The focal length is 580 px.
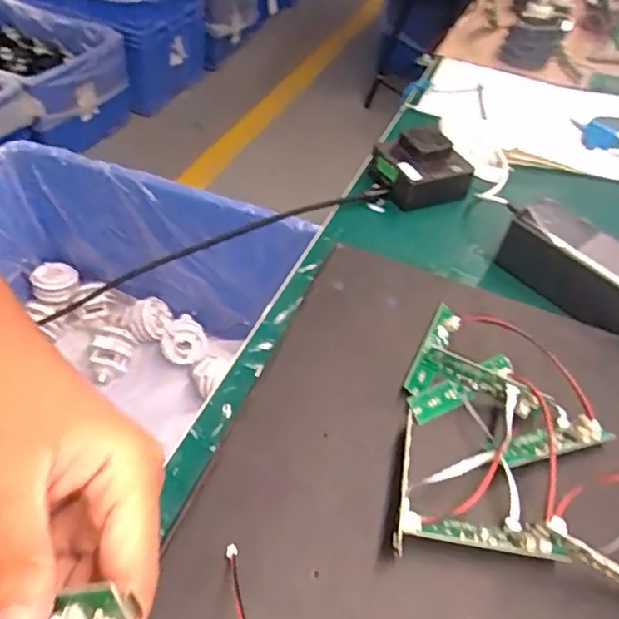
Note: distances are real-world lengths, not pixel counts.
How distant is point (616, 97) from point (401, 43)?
129.8cm

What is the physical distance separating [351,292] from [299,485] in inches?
6.28

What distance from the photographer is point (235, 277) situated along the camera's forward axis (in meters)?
0.885

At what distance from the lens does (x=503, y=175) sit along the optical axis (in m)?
0.575

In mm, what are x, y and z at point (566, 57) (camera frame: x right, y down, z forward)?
(319, -312, 720)

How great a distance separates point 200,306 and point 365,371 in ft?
2.027

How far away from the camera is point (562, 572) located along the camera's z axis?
11.60 inches

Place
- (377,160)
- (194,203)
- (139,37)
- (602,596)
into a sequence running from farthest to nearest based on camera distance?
(139,37), (194,203), (377,160), (602,596)

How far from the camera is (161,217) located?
85.8cm

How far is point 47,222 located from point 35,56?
1259 millimetres

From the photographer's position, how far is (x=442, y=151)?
52.3 centimetres

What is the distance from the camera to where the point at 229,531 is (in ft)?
1.002

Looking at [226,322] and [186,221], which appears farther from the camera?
[226,322]

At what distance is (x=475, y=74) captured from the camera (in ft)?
2.381

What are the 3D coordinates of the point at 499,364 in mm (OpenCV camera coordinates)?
(126, 37, 384)

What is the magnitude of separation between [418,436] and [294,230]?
1.612 feet

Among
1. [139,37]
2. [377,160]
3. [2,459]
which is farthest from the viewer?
[139,37]

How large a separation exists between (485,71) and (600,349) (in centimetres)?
44.1

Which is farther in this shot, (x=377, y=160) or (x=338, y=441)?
(x=377, y=160)

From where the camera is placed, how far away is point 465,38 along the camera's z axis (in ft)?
2.538

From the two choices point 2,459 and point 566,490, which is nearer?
point 2,459

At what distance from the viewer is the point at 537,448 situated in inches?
13.56

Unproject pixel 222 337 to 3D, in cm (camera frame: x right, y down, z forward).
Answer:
(-14.8, 4.8, 99.0)
